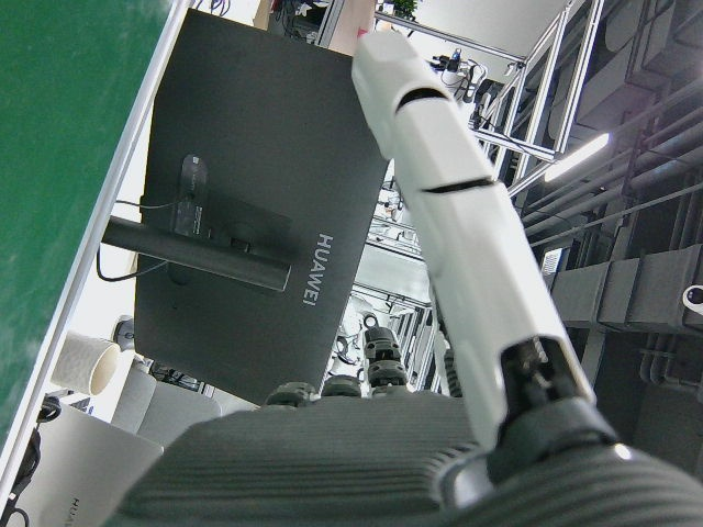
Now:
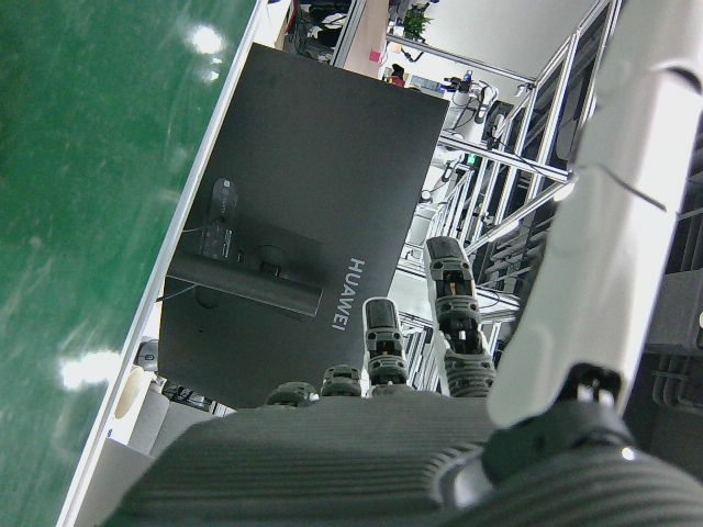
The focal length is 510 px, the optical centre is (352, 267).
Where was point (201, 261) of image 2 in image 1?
[170, 237]
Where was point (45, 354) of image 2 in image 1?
out of view
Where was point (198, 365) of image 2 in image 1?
[173, 341]
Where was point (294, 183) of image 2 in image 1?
[262, 160]
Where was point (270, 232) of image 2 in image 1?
[240, 208]
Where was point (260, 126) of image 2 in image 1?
[227, 102]
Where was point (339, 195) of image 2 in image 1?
[307, 171]
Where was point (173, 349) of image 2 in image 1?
[148, 326]
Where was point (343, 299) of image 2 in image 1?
[312, 274]
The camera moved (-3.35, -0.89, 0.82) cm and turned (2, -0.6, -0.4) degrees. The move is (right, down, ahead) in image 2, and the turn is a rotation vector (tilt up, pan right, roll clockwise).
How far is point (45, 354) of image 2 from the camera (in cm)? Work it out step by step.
In image 1: out of view, so can't triangulate
Estimated depth ≈ 17.4 cm
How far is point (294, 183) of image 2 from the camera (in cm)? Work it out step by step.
In image 1: (262, 160)
Lens distortion: small
Corrected for the turn = (262, 160) rotated by (-2, 0.6, 0.4) degrees = (269, 178)
Disparity in x = 269 - 294 = -25 px
Pixels from centre = 269 - 352 = -83 px
Depth = (focal length * move right - pixels from centre * move ahead) / disparity = (510 * (-3.35) - (-83) * 0.82) / (-25) = (-1708.5 - (-68.06)) / (-25) = -1640.44 / (-25) = 65.6 cm
